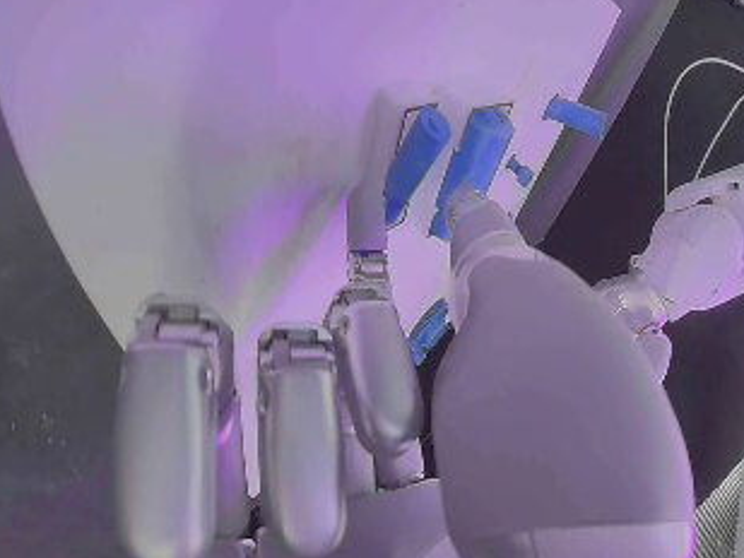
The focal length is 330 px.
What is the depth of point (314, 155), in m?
0.108
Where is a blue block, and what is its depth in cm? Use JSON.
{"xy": [489, 133], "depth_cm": 13.6}
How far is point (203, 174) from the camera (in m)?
0.079
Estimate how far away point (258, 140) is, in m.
0.087
